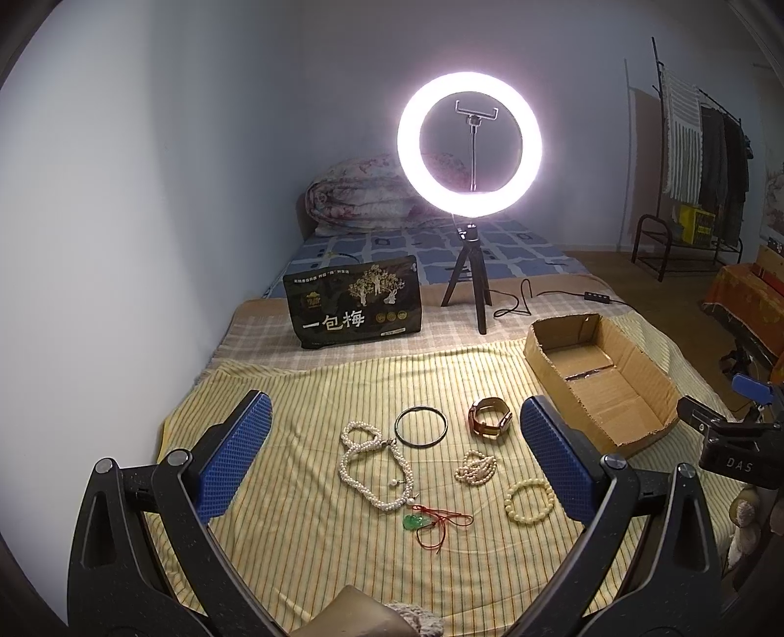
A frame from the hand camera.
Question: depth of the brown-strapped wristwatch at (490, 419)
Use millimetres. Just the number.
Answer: 377

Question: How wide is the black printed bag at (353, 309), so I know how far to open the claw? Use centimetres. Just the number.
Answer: 14.4

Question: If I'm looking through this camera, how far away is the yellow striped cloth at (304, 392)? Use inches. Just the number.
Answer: 17.5

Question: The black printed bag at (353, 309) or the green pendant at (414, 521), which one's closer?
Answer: green pendant

